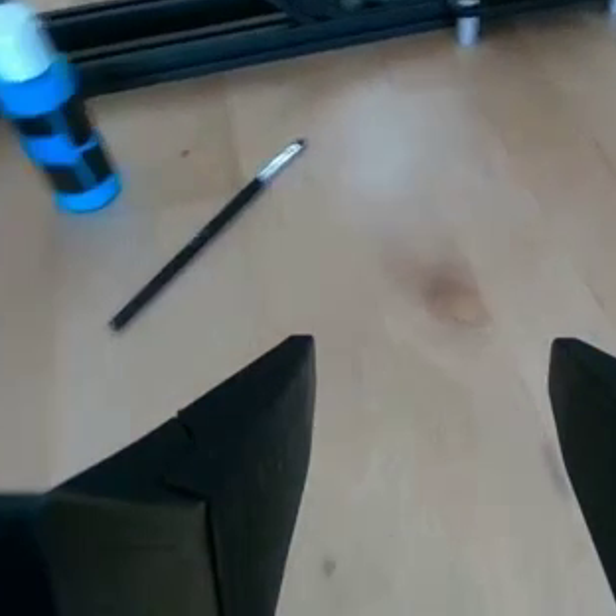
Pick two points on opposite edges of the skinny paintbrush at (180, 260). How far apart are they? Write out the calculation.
Physical span: about 13.8 cm
Edge pixels: (112, 329), (300, 140)
Apparent span = sqrt((300 - 112)^2 + (329 - 140)^2) = 267 px
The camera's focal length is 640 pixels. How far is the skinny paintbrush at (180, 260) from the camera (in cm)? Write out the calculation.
Depth = focal length * physical span / apparent span = 640 * 13.8 / 267 = 33.1 cm
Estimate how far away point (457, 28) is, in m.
0.416
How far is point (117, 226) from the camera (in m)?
0.322
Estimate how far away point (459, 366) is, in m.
0.265
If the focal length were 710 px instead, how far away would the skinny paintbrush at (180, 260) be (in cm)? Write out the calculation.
Depth = focal length * physical span / apparent span = 710 * 13.8 / 267 = 36.7 cm
